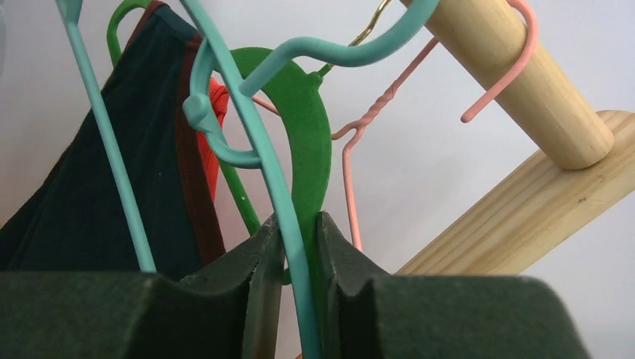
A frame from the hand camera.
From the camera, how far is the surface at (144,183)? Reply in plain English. Approximately 0.183 metres.
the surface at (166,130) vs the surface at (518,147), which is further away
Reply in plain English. The surface at (518,147) is the farther one.
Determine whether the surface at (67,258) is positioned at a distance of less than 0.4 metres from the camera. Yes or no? Yes.
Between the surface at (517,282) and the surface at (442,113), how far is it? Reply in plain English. It's about 0.307 metres.
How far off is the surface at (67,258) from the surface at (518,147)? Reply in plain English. About 0.366 metres.
